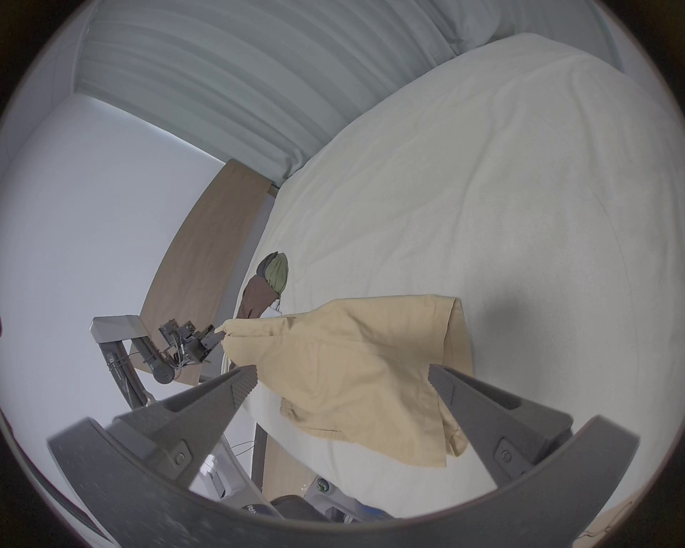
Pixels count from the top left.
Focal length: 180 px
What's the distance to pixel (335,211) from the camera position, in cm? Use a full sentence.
Pixel (335,211) appears at a camera distance of 54.8 cm.
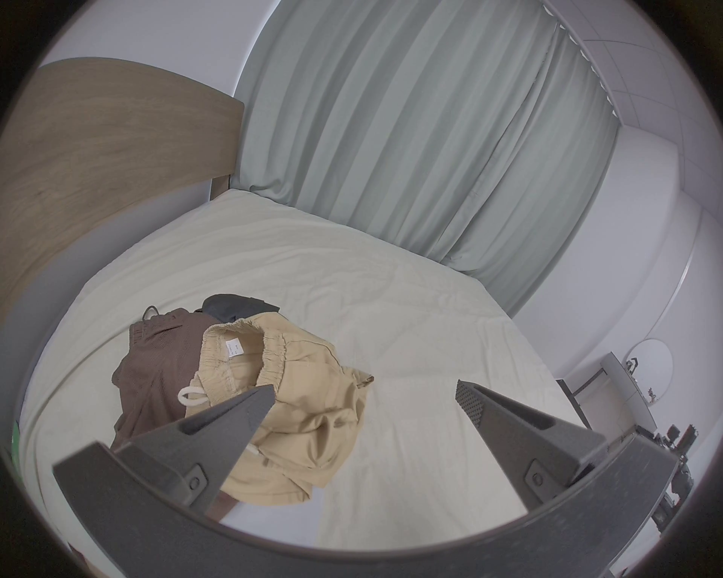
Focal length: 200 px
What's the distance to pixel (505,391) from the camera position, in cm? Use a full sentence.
Pixel (505,391) appears at a camera distance of 51.6 cm.
